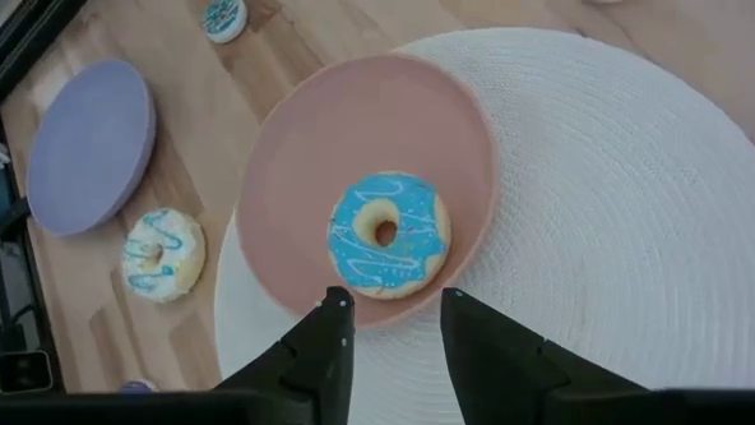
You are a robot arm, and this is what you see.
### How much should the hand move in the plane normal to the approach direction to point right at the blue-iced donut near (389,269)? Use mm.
Right: 8 millimeters, down: 54 millimeters

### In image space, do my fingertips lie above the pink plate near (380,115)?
No

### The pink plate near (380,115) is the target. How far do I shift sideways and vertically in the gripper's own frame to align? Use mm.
Right: 6 millimeters, up: 29 millimeters

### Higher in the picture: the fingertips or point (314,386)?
The fingertips

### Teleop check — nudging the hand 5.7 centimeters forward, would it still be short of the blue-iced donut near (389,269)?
Yes

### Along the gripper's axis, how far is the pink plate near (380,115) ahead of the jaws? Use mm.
225 millimeters

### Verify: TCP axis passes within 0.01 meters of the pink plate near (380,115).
No

